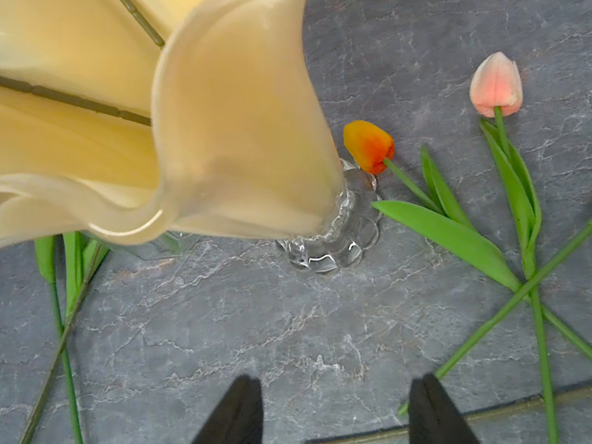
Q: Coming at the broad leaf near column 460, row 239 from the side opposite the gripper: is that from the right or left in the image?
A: right
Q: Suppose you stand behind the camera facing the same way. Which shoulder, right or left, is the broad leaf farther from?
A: left
